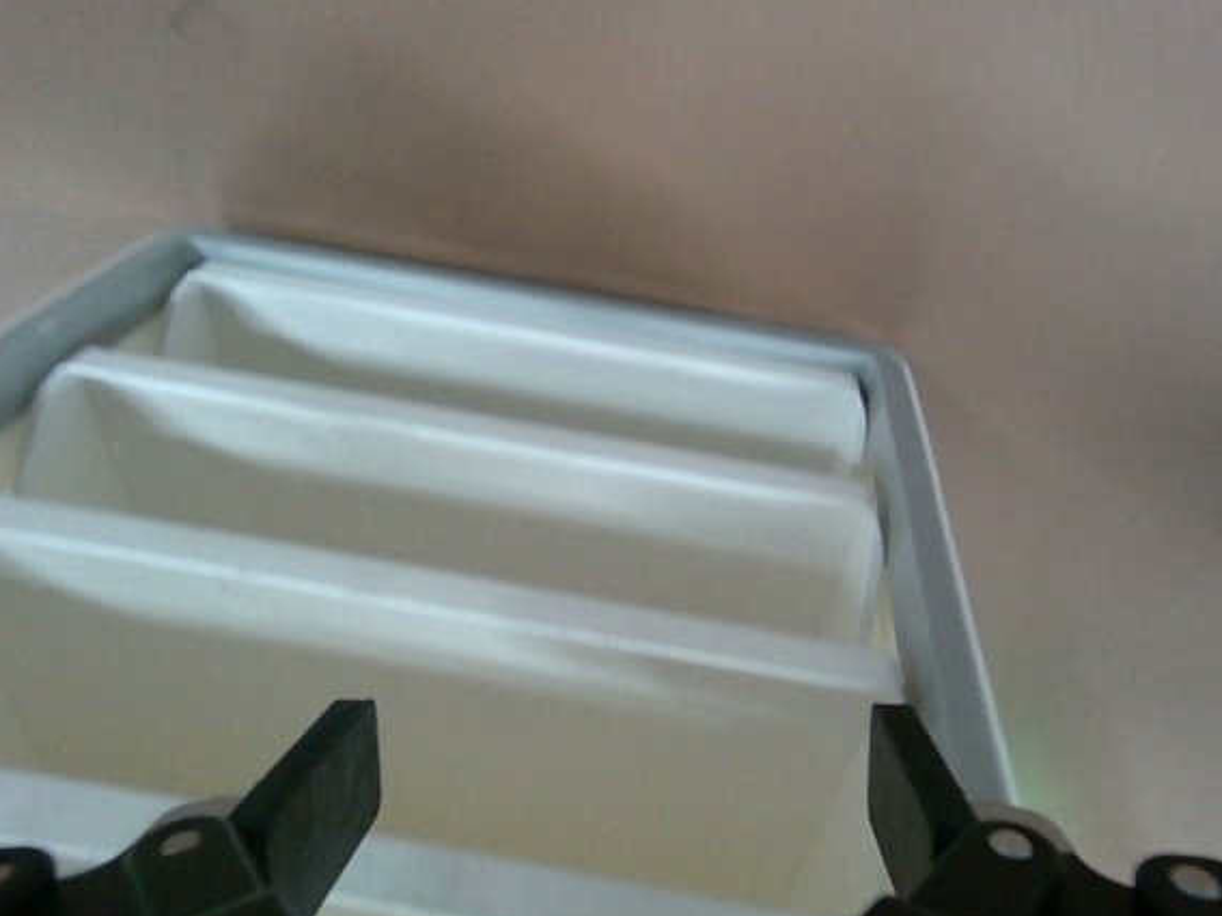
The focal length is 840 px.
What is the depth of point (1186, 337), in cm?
29.6
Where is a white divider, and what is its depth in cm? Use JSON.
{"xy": [322, 332], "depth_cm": 31.3}
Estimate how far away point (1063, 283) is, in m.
0.29
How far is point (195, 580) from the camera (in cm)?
20.5
